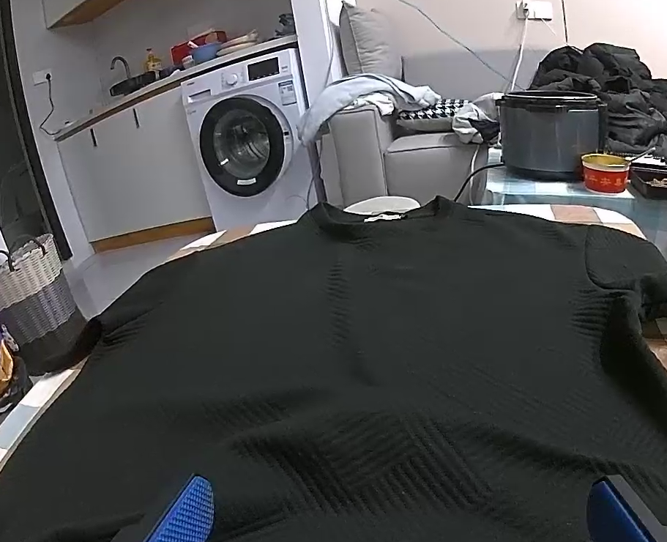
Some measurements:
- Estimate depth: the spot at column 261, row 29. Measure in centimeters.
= 235.1
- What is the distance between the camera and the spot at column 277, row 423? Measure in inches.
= 10.5
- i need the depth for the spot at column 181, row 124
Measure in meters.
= 2.340
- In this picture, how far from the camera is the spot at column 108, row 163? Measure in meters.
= 2.613
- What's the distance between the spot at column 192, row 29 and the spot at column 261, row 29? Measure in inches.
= 19.2
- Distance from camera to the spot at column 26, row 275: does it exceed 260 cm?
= No
